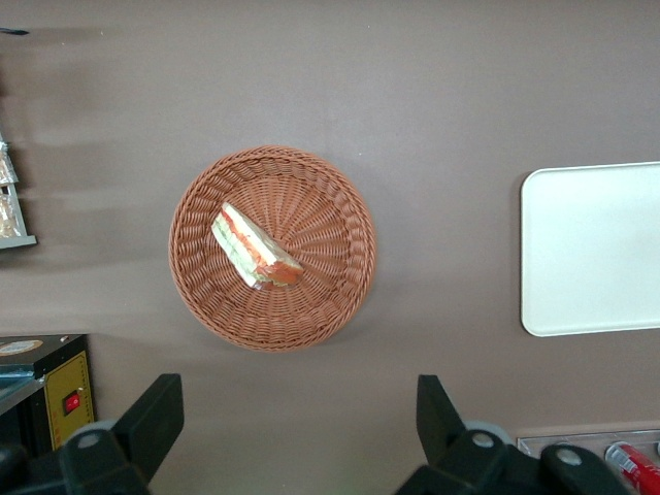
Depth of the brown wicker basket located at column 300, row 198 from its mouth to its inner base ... 4.4 centimeters
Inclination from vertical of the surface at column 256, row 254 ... 47°
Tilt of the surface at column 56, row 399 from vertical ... 1°
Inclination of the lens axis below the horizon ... 83°
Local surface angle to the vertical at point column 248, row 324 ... 39°
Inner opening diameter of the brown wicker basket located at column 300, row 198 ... 27.5 centimeters
